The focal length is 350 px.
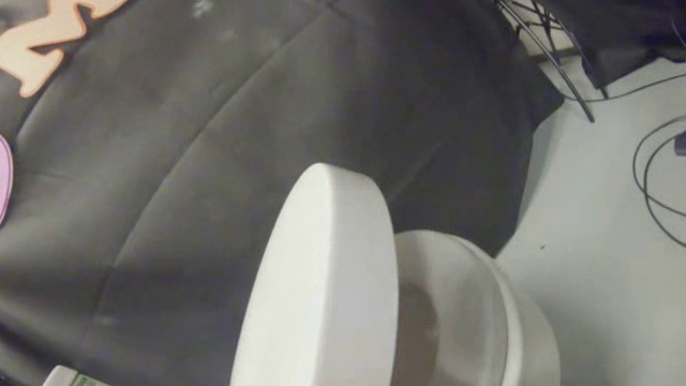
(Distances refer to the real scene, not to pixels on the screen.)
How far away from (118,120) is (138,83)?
88mm

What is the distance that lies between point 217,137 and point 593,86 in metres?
1.081

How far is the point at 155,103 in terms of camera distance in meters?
0.579

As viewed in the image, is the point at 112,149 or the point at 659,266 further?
the point at 112,149

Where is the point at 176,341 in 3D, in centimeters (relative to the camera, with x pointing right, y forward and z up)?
(-38.2, 65.0, -34.5)

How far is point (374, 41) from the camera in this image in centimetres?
62.9

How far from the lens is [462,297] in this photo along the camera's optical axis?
23.6 cm

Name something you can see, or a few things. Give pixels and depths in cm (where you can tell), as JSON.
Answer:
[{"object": "black cloth wall", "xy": [199, 150], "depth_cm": 60.9}, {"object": "toilet bowl", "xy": [485, 354], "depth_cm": 19.0}, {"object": "toilet lid", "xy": [312, 332]}, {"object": "pale floor", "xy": [650, 310], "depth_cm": 37.1}]

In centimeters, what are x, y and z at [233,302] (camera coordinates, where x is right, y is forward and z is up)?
(-23.1, 66.4, -24.5)

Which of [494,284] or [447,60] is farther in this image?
[447,60]

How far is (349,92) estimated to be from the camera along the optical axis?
0.637 m

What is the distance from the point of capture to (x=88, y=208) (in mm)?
573

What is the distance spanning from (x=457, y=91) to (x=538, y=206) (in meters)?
0.360

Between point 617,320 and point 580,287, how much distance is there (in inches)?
4.36

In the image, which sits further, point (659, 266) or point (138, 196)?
point (138, 196)

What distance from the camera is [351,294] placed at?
0.433ft

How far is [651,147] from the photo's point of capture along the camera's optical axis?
0.576m

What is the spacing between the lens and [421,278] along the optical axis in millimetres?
289
